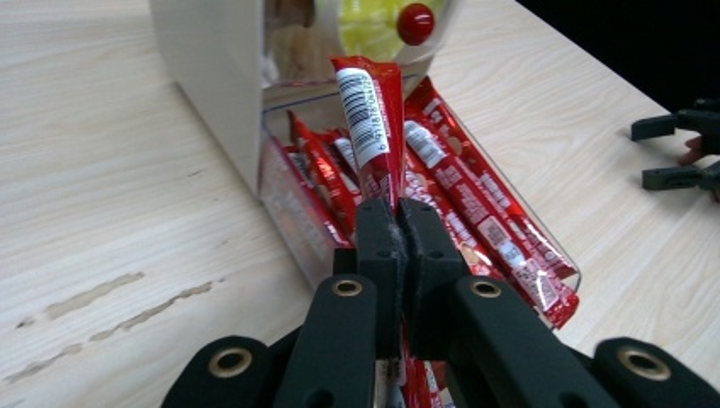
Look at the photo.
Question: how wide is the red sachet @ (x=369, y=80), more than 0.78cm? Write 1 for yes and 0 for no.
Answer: 1

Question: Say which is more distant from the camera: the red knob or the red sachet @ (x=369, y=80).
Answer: the red knob

